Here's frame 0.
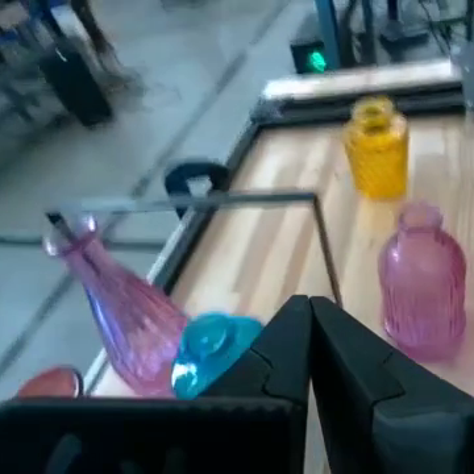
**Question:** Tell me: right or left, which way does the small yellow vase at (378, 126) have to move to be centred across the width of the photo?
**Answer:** Left

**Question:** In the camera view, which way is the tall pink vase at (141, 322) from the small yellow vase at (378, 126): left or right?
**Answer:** Left

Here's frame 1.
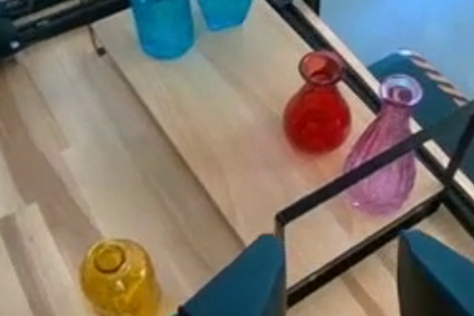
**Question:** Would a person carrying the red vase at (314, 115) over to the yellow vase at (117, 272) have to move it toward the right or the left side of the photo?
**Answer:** Left

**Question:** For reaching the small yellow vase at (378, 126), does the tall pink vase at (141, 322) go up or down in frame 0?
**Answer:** Up

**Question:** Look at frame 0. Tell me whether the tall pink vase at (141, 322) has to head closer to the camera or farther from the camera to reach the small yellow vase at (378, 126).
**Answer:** Farther

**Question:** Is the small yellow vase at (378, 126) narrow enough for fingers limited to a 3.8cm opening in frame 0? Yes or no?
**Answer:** No

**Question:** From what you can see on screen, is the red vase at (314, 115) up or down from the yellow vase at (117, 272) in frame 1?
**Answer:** Up

